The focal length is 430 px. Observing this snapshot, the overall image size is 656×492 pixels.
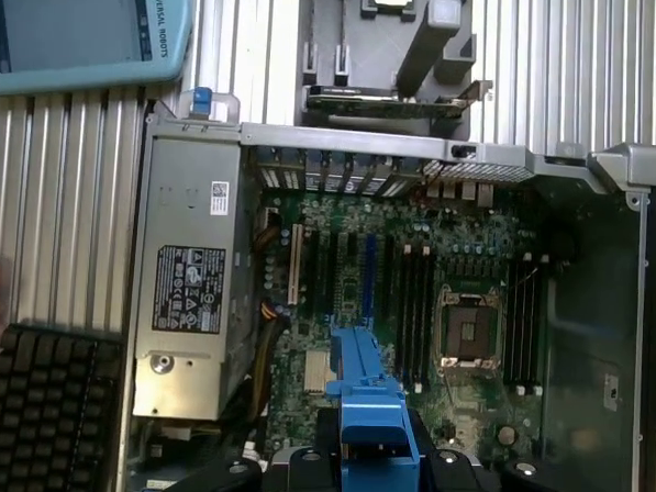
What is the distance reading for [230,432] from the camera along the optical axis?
0.401 m

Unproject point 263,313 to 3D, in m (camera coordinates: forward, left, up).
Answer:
(0.442, 0.066, -0.069)

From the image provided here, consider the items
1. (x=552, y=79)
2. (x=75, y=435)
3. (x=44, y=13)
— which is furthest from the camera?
(x=552, y=79)

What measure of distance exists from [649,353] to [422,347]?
0.208 m

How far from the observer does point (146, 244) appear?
32.5 cm

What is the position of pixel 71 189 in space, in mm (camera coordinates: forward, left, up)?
(492, 290, 64)

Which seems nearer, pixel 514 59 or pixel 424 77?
pixel 424 77

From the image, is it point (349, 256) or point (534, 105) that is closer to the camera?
point (349, 256)

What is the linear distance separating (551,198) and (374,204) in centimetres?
18.2

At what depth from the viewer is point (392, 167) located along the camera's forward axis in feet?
1.220

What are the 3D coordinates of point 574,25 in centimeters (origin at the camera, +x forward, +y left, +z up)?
(53.2, -30.6, 27.4)

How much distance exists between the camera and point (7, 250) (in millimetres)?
486

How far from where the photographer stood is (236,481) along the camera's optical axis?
87 millimetres

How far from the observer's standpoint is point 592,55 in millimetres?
532

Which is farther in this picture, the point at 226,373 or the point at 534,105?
the point at 534,105

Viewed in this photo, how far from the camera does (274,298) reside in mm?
468

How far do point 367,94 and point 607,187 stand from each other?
230 millimetres

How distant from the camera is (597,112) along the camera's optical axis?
52.4 centimetres

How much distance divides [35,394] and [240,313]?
25.9 centimetres

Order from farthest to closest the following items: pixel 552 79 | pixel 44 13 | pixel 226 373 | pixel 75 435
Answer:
pixel 552 79, pixel 44 13, pixel 75 435, pixel 226 373

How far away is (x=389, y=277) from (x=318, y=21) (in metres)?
0.306

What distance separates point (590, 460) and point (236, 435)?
1.105 ft

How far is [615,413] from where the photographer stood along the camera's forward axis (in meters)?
0.369
